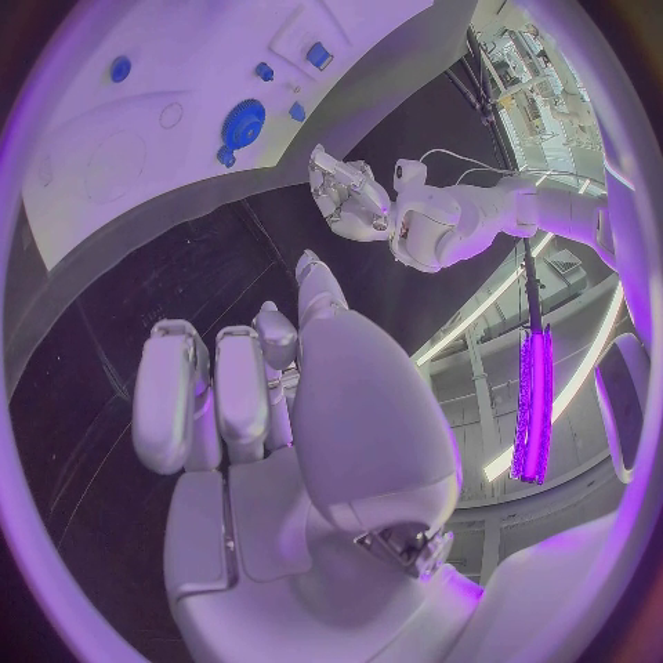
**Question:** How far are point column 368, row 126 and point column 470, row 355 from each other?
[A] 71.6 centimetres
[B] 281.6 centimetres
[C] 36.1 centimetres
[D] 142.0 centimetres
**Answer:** B

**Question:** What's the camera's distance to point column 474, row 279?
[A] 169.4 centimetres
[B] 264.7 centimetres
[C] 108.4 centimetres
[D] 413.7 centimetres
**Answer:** C

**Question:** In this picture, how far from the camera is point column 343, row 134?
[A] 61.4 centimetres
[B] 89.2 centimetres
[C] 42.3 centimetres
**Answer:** C

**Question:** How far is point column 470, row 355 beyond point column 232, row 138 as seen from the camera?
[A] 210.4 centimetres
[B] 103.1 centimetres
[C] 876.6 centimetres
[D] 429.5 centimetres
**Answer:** A

